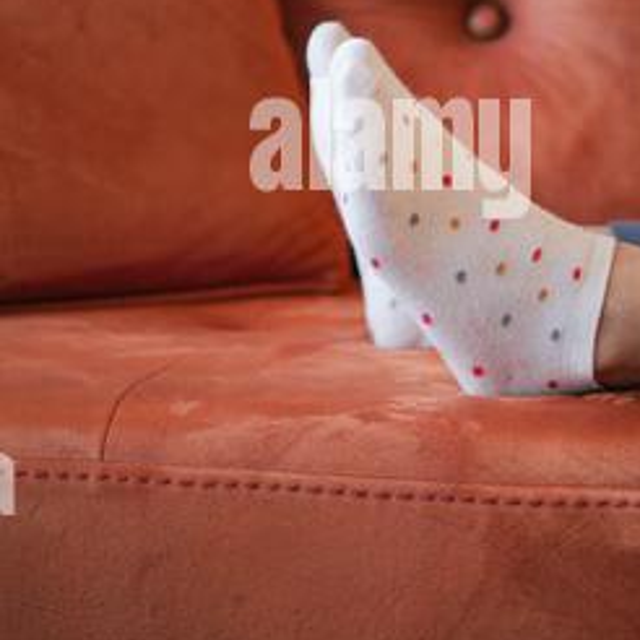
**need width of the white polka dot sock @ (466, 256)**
0.10 m

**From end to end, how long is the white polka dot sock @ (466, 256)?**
0.25 m

